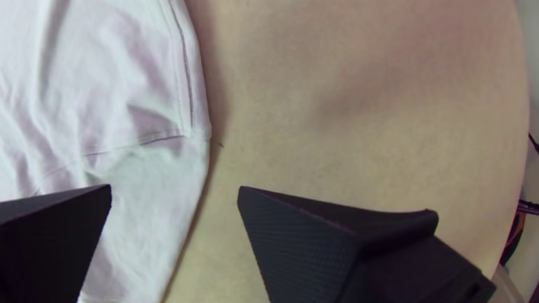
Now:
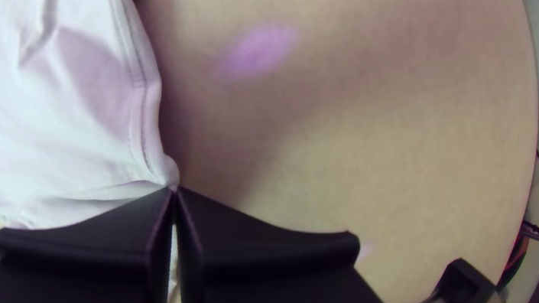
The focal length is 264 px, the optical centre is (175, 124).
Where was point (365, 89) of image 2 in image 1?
[387, 33]
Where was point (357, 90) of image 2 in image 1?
[381, 33]
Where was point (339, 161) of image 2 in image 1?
[374, 96]
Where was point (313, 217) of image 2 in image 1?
[358, 153]
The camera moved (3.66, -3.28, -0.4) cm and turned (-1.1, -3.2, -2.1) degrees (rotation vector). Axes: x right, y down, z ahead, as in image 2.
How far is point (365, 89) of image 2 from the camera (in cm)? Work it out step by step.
Match in image 1: (387, 33)
Lens distortion: too large to triangulate
Estimated depth ~ 10.3 cm
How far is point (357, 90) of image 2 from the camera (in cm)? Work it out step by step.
Match in image 1: (381, 33)
Lens distortion: too large to triangulate
Estimated depth ~ 10.5 cm
